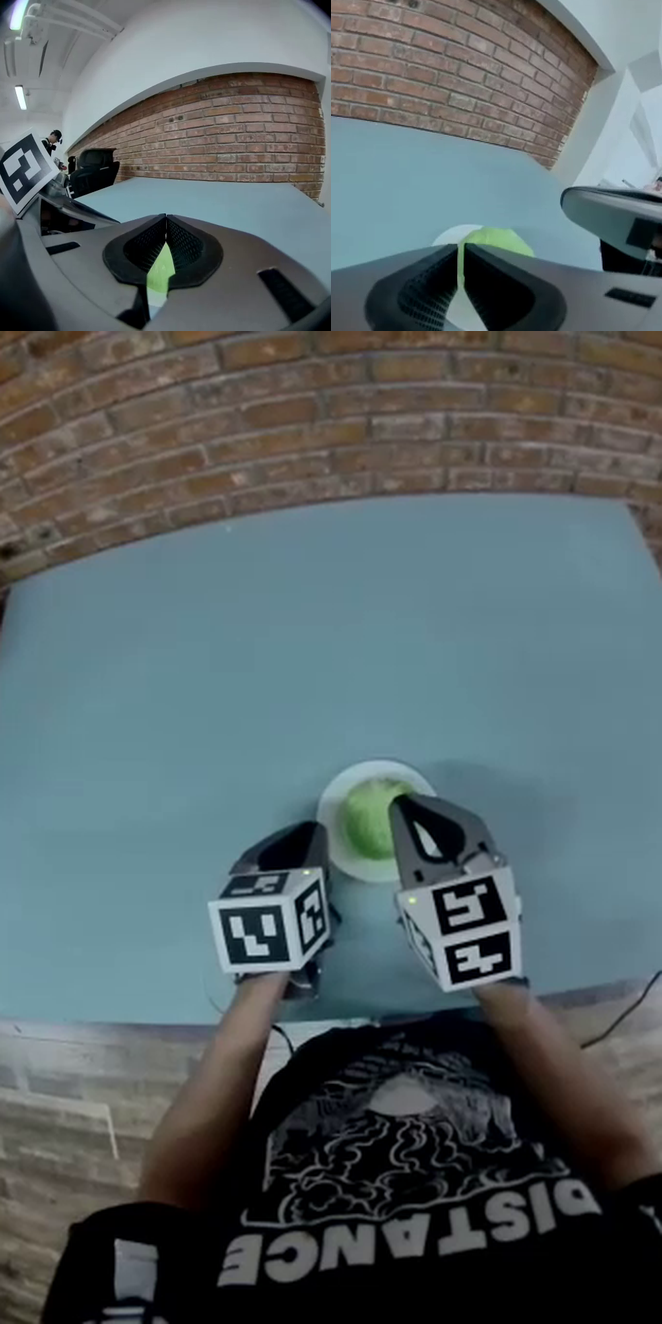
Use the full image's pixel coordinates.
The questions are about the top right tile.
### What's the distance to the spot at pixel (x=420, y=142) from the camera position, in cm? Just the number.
45.9

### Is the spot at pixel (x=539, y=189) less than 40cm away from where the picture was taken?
no

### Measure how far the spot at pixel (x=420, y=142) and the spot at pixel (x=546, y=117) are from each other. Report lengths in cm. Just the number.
68.7

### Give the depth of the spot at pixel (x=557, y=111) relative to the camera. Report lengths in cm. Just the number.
89.0

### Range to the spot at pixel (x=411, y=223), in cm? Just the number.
19.7

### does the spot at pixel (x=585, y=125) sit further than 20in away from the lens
yes

